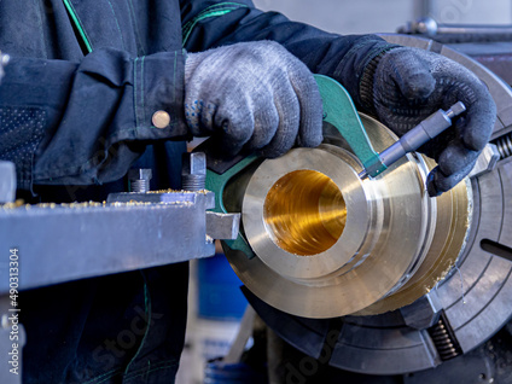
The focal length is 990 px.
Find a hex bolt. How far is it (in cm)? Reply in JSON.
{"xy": [193, 172], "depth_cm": 92.8}
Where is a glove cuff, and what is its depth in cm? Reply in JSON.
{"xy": [371, 77], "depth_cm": 100.4}
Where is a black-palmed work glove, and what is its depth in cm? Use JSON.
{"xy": [425, 94], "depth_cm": 93.6}
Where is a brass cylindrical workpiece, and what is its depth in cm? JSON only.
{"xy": [348, 231], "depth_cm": 95.0}
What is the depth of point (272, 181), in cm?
97.5
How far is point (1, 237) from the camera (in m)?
0.638
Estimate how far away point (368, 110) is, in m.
1.035
